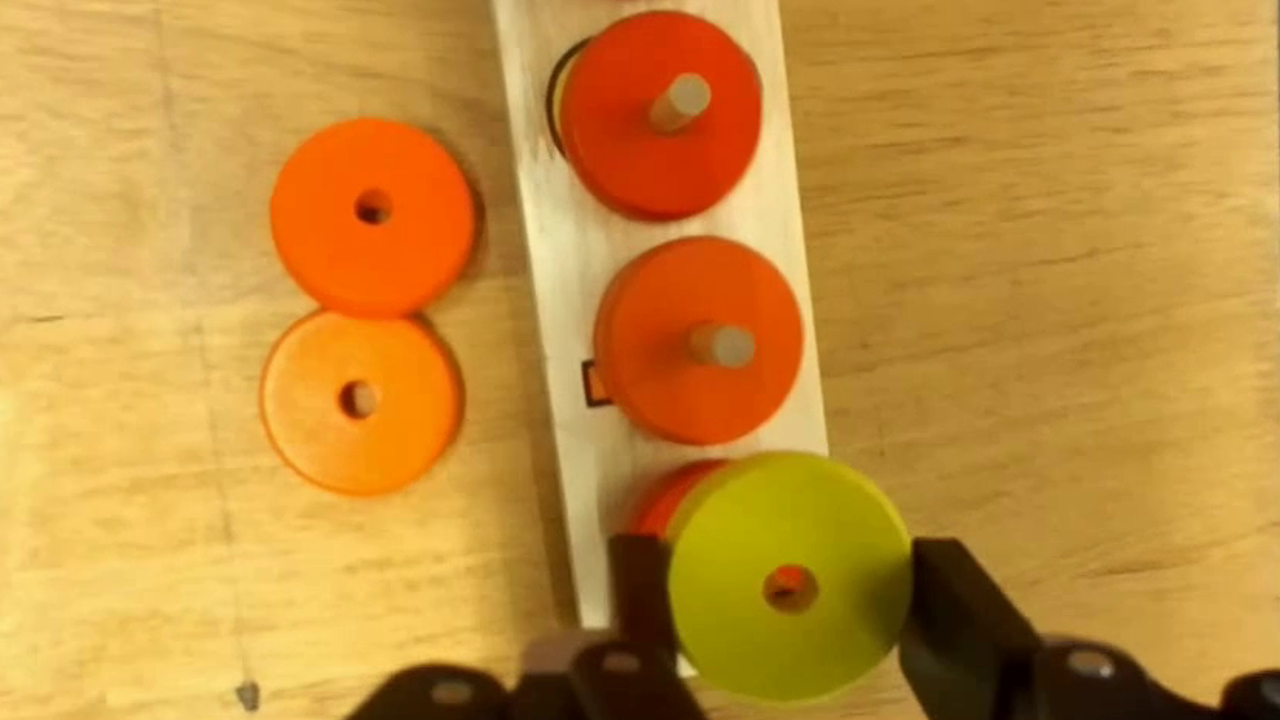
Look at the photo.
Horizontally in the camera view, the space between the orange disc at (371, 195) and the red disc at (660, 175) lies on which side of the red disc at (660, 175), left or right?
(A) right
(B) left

(B) left

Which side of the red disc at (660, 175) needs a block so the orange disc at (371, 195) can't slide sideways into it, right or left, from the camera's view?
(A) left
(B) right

(A) left

